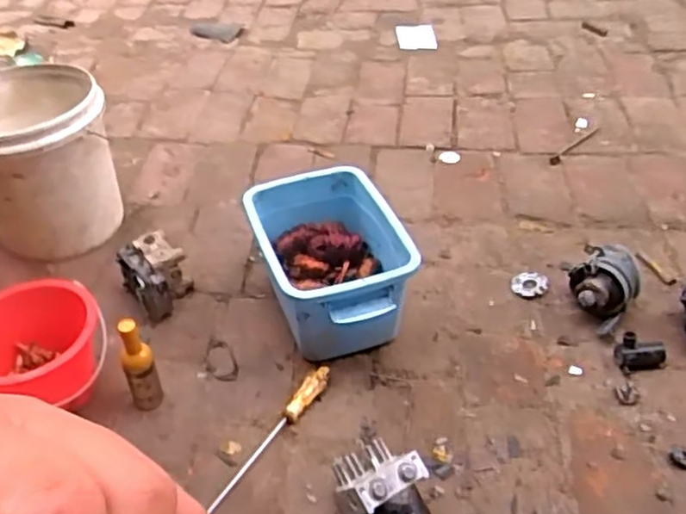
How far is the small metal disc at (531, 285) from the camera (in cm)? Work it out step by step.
Edge pixels: (510, 285), (548, 285)
True size ≈ 6.0 cm
Size in the image = 548 - 510 = 38 px
Focal length ≈ 670 px
Depth = focal length · true size / size in the image = 670 · 6.0 / 38 = 105.8 cm
